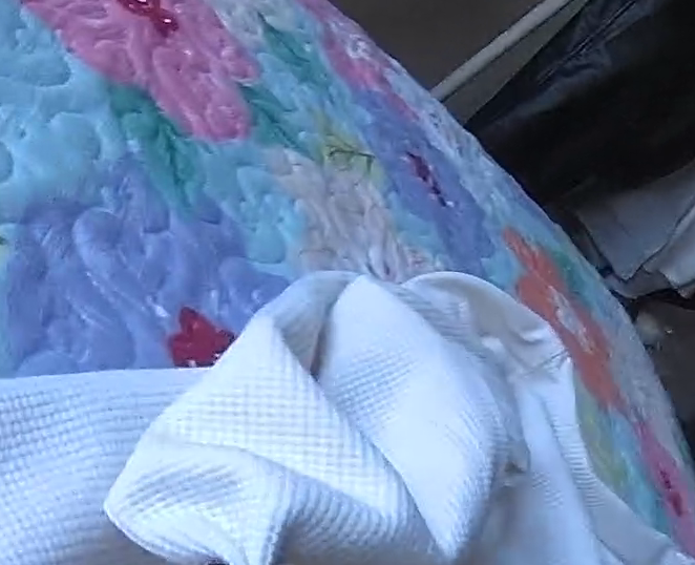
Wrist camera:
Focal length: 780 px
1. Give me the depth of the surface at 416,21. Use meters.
1.21 meters.
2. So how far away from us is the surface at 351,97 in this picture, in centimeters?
53 centimeters.
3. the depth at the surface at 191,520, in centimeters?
14 centimeters.
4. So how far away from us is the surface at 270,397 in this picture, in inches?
7 inches.
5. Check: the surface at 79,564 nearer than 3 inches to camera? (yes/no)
No.
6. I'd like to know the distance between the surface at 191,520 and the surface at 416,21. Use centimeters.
118 centimeters.
